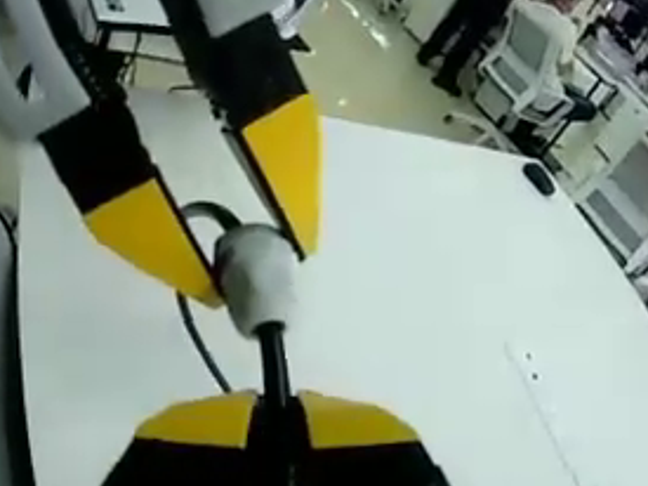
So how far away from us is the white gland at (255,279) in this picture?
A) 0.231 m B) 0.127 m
B) 0.127 m
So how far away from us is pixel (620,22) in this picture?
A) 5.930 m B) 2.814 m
B) 2.814 m
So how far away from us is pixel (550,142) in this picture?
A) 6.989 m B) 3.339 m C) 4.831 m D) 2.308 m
B) 3.339 m
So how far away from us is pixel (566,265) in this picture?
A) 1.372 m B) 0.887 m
B) 0.887 m
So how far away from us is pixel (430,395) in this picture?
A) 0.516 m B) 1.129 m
A) 0.516 m
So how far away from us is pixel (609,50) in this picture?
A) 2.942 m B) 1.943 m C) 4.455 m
A) 2.942 m
